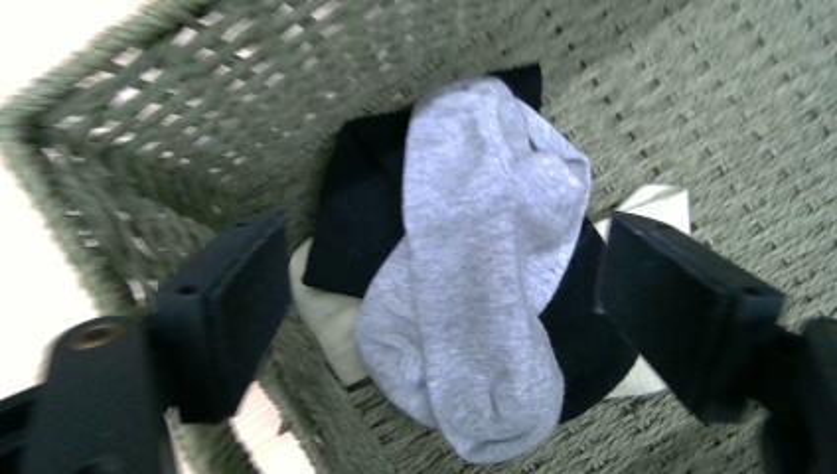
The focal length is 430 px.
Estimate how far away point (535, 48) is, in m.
0.21
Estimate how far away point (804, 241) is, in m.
0.20
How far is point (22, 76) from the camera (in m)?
0.24
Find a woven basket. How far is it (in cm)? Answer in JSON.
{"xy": [170, 137], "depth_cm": 14.8}
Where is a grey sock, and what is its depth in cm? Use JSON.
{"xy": [462, 287], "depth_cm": 15.5}
